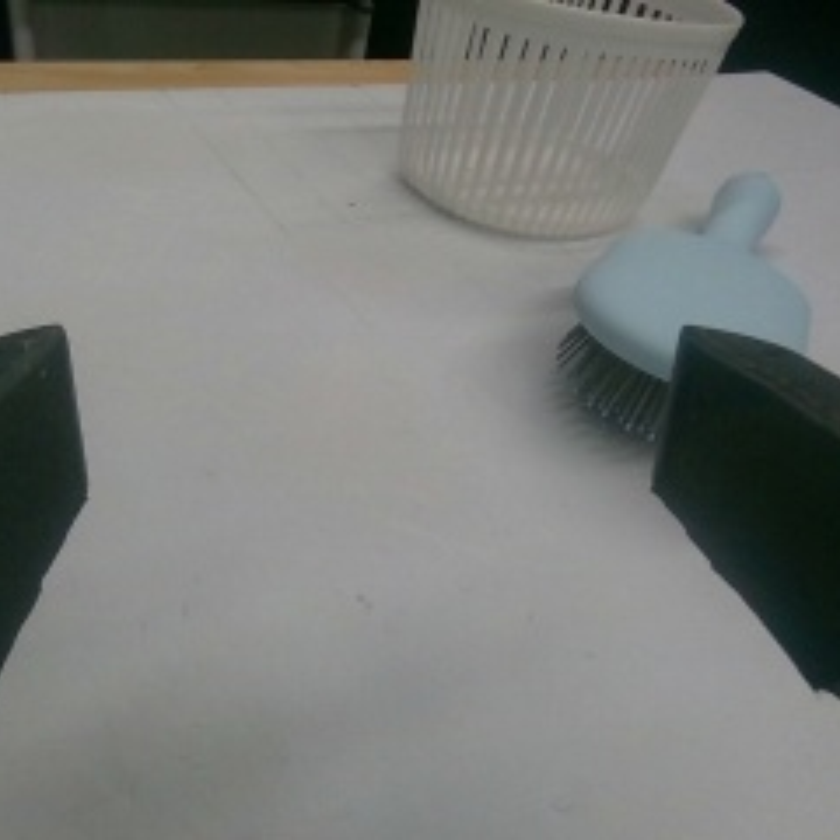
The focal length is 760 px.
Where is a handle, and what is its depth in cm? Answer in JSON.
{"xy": [747, 201], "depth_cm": 34.6}
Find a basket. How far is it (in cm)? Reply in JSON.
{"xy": [558, 82], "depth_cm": 29.0}
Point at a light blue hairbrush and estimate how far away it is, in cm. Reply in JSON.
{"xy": [670, 281], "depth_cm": 24.5}
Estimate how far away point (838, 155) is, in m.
0.521
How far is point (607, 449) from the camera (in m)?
0.242
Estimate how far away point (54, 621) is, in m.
0.164
